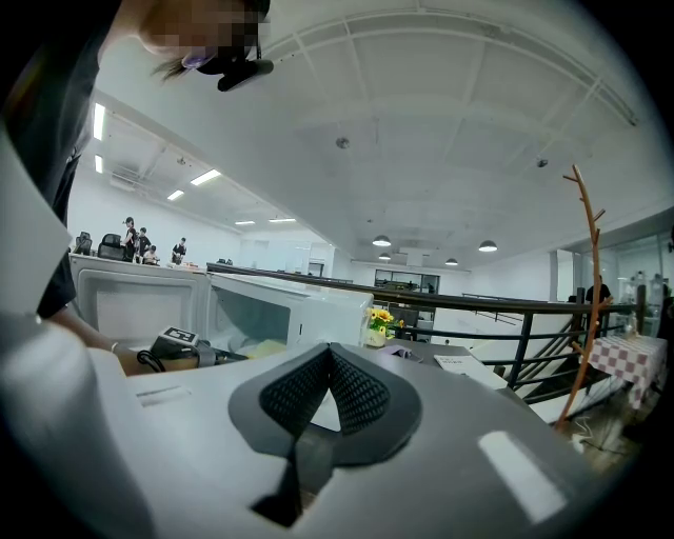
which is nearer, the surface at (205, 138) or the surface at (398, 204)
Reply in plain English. The surface at (205, 138) is in front.
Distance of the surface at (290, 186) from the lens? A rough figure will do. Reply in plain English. Depth: 2.6 m.
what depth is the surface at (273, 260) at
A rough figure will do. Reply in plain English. The surface at (273, 260) sits about 5.4 m away.
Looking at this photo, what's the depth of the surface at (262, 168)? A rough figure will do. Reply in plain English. 2.0 m from the camera.
